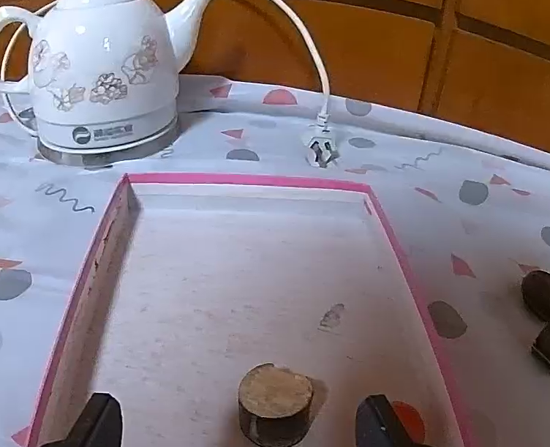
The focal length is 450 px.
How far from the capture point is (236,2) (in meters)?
0.469

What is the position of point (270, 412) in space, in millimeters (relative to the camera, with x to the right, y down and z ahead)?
(-1, 80, 178)

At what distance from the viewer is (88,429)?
0.292 ft

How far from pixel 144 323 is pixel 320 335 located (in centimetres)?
10.1

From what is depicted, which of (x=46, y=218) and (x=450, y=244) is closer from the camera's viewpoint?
(x=46, y=218)

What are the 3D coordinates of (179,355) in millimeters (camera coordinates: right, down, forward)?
(-50, 70, 227)

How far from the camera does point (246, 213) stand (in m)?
0.342

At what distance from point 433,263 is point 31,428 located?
0.283m

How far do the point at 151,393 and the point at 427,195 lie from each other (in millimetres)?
296

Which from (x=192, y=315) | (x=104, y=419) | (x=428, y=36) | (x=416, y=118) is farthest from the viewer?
(x=416, y=118)

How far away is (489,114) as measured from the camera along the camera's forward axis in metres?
0.516

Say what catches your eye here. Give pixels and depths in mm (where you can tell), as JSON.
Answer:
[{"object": "white kettle", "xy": [106, 79], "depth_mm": 357}, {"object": "brown cut chunk", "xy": [276, 404], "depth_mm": 183}, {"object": "pink-rimmed tray", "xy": [417, 284]}, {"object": "plug", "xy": [319, 148], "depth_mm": 432}]

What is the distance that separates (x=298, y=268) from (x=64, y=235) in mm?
171

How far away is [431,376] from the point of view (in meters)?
0.216

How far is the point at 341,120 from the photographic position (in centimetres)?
50.9

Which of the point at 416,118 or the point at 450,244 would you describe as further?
the point at 416,118

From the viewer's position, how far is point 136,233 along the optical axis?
311 mm

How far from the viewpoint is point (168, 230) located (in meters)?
0.317
